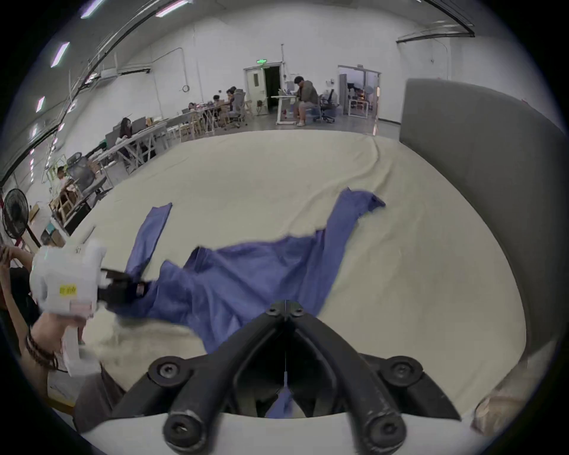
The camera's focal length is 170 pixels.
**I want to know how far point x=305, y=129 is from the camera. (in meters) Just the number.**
3.315

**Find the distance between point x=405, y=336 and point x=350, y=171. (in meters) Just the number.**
0.526

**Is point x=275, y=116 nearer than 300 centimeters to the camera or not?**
no

